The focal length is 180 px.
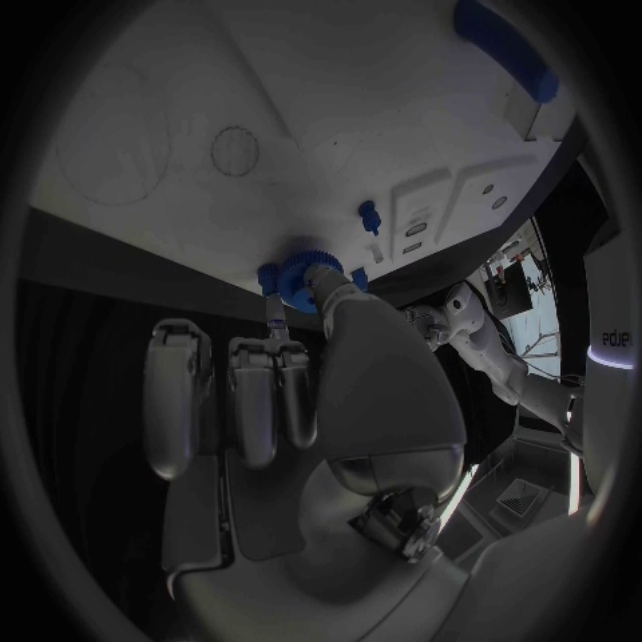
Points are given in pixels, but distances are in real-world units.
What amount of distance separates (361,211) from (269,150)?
81 millimetres

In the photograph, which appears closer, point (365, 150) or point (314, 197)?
point (365, 150)

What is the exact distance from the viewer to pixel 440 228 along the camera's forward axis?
170 millimetres

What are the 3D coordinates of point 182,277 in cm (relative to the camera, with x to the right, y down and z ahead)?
(-12.2, -3.1, 13.3)

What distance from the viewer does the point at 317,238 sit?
150 mm

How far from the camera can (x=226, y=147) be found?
0.06m

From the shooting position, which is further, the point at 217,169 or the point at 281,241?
the point at 281,241

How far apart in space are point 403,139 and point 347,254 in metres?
0.12

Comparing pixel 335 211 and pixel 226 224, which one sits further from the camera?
pixel 335 211

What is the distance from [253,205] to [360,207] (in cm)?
8.0

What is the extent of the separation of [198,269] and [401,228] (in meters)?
0.19

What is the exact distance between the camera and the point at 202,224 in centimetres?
9.4

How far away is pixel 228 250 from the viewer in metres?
0.12

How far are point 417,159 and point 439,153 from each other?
18 millimetres

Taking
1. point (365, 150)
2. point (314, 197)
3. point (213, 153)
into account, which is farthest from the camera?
point (314, 197)

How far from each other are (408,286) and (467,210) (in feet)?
0.90

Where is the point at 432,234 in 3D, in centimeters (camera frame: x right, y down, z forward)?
(14.1, -8.4, 18.3)

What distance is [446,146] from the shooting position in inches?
3.18

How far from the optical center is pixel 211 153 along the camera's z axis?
0.199 ft

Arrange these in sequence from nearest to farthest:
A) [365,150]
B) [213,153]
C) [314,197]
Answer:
[213,153] → [365,150] → [314,197]

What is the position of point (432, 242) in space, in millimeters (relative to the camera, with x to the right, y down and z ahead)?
(156, -84, 204)

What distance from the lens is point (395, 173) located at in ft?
0.33

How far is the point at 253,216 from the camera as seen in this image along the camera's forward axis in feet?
0.35
